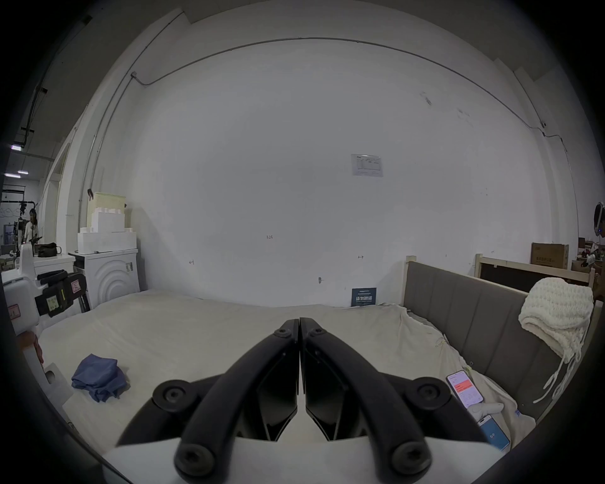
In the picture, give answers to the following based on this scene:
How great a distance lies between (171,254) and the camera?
1.220m

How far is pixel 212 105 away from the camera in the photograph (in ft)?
3.817

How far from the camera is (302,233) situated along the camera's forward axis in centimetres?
116.7

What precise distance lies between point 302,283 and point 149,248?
4.612 ft

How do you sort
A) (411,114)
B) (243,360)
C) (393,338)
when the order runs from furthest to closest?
(411,114)
(393,338)
(243,360)

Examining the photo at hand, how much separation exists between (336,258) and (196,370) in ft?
3.241

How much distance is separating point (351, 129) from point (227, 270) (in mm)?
1363

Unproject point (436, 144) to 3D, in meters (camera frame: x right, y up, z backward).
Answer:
(1.114, 0.815, -1.072)

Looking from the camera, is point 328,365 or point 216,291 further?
point 216,291

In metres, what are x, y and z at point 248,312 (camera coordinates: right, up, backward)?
(-0.330, -0.424, -1.001)

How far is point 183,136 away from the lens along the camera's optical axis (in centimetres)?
118.7

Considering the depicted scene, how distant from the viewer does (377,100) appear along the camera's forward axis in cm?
109.3

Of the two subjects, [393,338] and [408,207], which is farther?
[408,207]

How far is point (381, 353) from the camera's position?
1.876ft

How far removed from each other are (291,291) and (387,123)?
4.814 ft

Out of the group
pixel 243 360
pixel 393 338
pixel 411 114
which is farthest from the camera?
pixel 411 114

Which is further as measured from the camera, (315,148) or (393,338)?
(315,148)

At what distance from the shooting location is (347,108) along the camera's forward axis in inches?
43.89

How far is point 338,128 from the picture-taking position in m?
1.127

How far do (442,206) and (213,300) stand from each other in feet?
6.115

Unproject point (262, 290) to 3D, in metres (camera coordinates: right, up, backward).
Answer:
(-0.279, -0.329, -1.185)

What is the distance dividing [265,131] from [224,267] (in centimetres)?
104.1

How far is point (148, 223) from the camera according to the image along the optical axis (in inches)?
48.35
